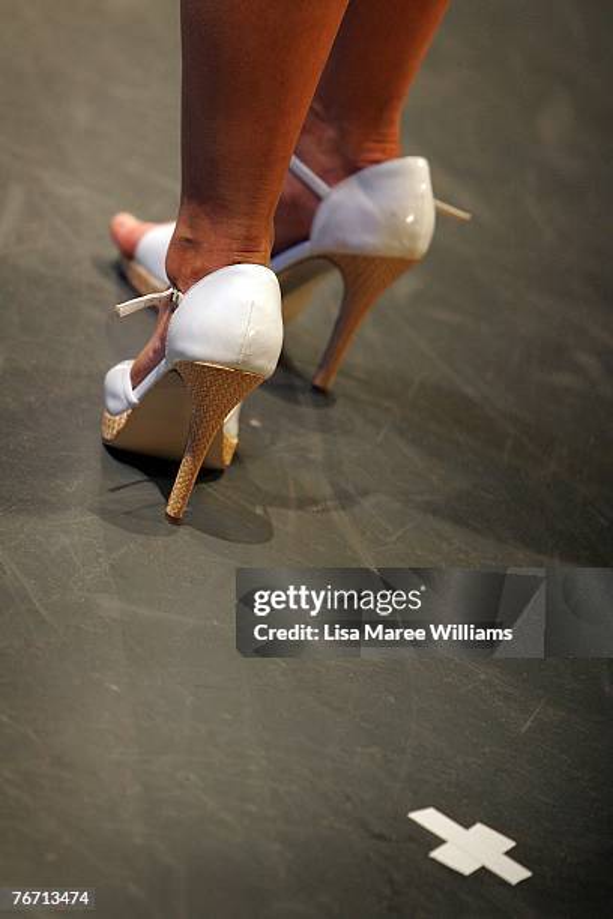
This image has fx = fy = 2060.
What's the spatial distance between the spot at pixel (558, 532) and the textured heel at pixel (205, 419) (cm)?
28.8
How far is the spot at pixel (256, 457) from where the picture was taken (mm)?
1408
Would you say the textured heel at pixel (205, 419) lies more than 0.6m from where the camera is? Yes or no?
Yes.
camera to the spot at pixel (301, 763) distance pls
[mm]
1152
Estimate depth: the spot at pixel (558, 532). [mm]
1423
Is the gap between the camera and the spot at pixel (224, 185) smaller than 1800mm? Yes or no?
Yes.
